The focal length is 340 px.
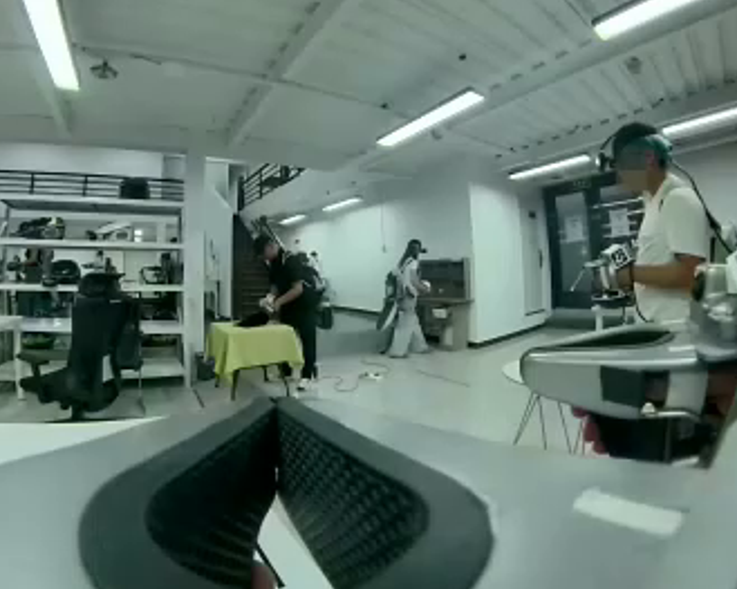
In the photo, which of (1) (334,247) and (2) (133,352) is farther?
(1) (334,247)

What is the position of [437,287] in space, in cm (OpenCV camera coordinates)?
(111.4, -9.7, 559.3)

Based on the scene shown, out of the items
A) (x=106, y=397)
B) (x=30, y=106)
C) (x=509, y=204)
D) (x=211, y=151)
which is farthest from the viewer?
(x=509, y=204)

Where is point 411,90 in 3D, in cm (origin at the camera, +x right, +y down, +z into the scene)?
(51.0, -199.7, 307.8)

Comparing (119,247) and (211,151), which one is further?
(211,151)

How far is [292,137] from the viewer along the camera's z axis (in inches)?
157.24

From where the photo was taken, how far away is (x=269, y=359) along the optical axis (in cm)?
285.0

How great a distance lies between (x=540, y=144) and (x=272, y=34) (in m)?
4.53

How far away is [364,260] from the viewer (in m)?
6.53

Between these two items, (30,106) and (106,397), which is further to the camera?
(30,106)

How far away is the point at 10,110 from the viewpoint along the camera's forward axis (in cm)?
191.2

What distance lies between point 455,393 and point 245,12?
371.8cm

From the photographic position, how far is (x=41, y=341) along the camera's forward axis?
8.457 ft

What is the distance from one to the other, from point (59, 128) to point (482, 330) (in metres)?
6.23

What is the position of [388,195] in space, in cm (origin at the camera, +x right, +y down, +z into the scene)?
(40.9, -178.3, 612.3)

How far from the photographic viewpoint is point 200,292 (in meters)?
3.43

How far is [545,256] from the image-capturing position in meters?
6.73

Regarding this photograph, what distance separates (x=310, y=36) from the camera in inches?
74.71

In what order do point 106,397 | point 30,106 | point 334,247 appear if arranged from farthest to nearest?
point 334,247 > point 30,106 > point 106,397

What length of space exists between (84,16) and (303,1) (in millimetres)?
1533

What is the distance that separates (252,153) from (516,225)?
15.406 feet

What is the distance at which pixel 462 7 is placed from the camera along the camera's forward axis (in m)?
1.92

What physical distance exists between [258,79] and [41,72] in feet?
5.81
